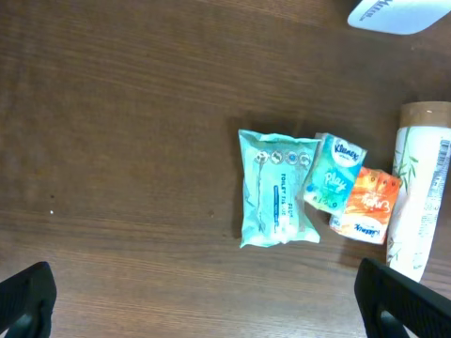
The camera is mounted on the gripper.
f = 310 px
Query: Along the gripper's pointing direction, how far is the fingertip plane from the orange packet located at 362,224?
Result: approx. 7.7in
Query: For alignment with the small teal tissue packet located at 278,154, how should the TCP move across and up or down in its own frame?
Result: 2.8in right; 1.9in down
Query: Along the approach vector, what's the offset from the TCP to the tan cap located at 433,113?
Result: approx. 9.0in
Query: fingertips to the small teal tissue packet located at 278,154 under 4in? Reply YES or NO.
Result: NO
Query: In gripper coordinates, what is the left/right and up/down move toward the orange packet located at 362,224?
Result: 6.5in right; 4.9in down
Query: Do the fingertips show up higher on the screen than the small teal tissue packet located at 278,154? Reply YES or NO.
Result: NO
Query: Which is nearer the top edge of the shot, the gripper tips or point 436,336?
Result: the gripper tips
